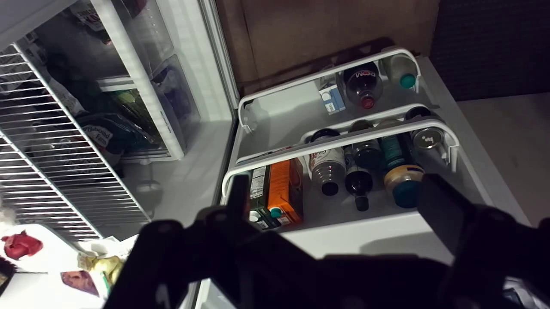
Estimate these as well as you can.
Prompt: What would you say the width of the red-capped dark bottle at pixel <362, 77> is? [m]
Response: ~0.112 m

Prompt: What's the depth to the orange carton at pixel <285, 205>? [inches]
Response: ~30.0 in

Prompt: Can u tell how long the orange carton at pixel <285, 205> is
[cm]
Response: ~16.8 cm

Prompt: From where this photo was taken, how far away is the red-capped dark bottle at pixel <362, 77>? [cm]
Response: ~96.6 cm

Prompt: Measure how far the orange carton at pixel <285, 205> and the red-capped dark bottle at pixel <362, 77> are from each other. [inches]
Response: ~18.8 in

